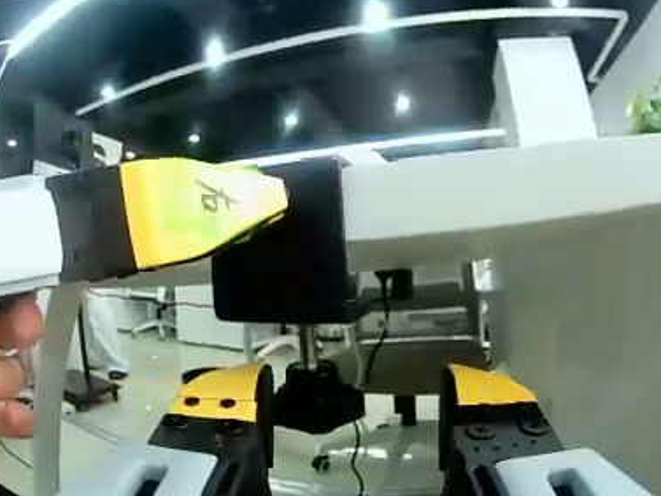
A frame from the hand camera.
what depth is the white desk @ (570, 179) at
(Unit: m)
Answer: 0.1 metres
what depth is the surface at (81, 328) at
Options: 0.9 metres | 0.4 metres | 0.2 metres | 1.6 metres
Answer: 1.6 metres
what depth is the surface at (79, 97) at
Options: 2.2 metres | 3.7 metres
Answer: 3.7 metres
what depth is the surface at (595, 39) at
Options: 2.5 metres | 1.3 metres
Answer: 2.5 metres
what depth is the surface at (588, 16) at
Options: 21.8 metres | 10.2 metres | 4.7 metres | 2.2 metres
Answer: 2.2 metres
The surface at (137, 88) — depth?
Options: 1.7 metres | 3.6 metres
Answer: 3.6 metres
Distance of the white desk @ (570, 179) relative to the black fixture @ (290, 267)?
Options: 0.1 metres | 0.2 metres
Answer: 0.1 metres
